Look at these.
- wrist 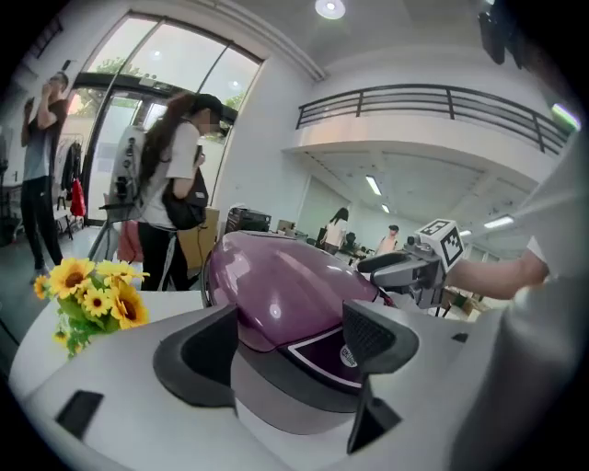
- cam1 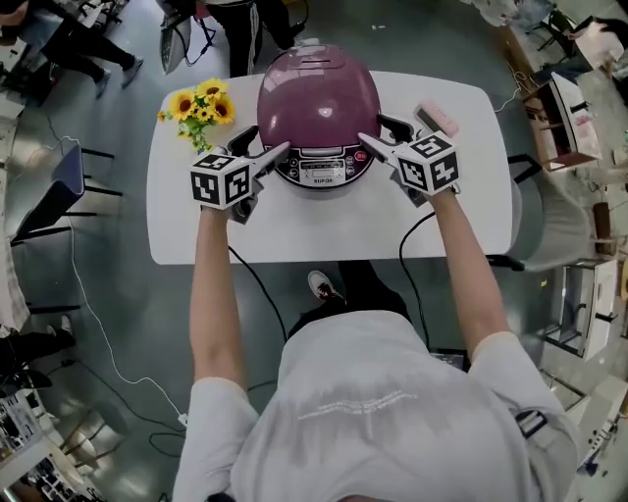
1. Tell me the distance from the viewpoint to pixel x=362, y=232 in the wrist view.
About 588 cm from the camera.
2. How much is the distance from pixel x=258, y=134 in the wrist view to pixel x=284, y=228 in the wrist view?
Around 248 cm.
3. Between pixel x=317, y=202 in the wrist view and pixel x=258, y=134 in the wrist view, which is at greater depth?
Pixel x=317, y=202 in the wrist view is the farther one.
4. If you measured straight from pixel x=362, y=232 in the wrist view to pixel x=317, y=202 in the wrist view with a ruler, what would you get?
It comes to 278 cm.
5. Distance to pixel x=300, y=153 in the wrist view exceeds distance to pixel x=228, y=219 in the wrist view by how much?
Estimated 119 cm.
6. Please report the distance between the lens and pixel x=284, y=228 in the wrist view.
Its depth is about 397 cm.
